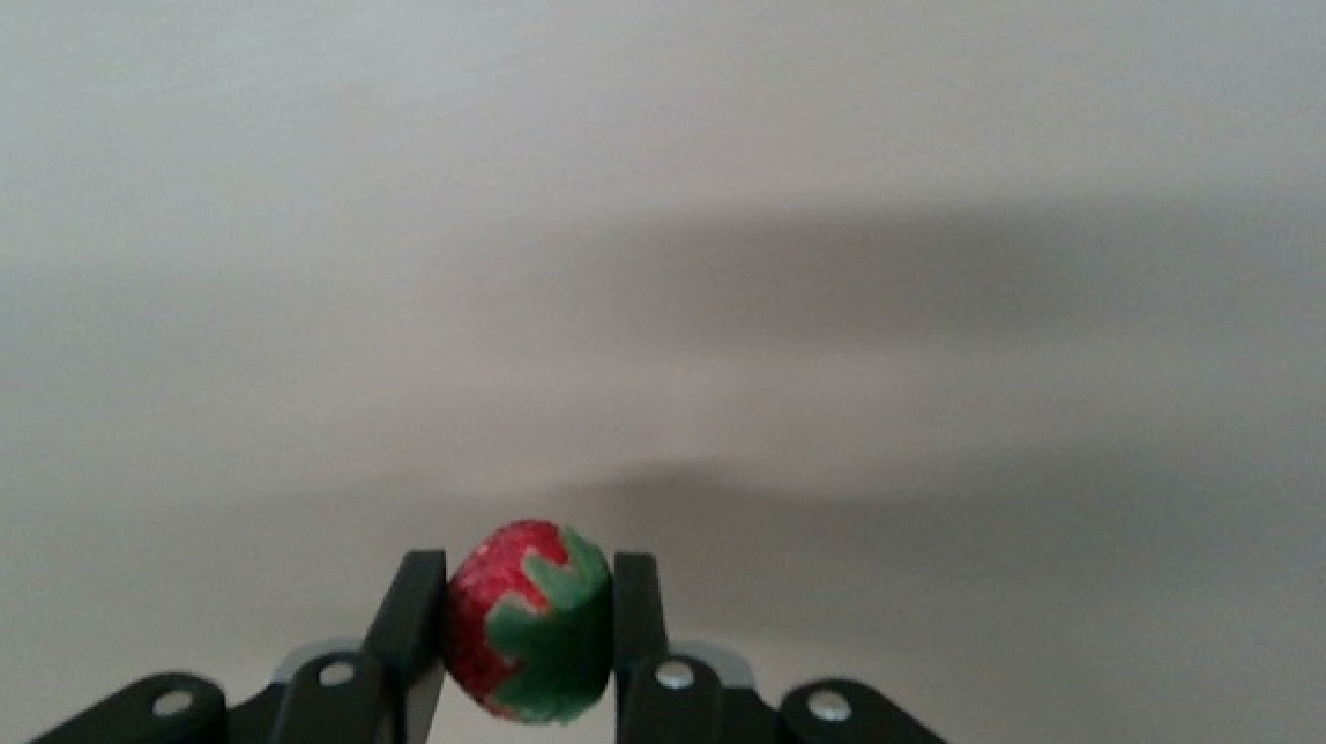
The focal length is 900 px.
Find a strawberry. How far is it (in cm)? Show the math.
Location: (525, 622)
Endpoints: (530, 521), (530, 724)
Span in the image = 724 - 521 = 203 px
True span ~ 3.1 cm
Depth = focal length * true span / span in the image = 900 * 3.1 / 203 = 13.7 cm
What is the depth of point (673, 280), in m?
0.198
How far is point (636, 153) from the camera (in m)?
0.194
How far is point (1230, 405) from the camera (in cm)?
19.0
